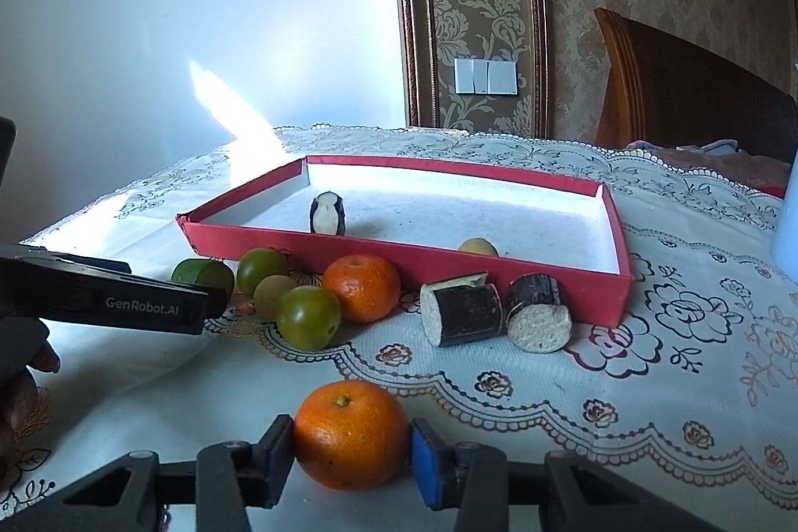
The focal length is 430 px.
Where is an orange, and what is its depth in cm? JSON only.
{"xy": [351, 426], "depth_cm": 12.5}
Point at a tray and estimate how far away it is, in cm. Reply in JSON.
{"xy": [411, 212], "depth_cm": 36.8}
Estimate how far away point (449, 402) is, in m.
0.187
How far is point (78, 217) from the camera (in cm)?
51.2
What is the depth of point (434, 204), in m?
0.382
